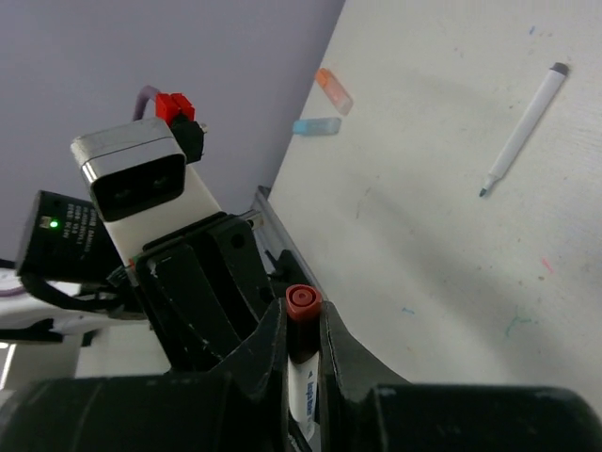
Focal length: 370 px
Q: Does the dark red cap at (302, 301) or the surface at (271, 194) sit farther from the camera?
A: The surface at (271, 194)
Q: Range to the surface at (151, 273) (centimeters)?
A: About 17.4 cm
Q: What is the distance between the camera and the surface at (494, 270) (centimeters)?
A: About 30.0 cm
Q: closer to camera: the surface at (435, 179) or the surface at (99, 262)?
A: The surface at (99, 262)
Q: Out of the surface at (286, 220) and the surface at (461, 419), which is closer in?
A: The surface at (461, 419)
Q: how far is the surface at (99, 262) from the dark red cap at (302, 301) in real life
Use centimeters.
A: About 16.3 cm
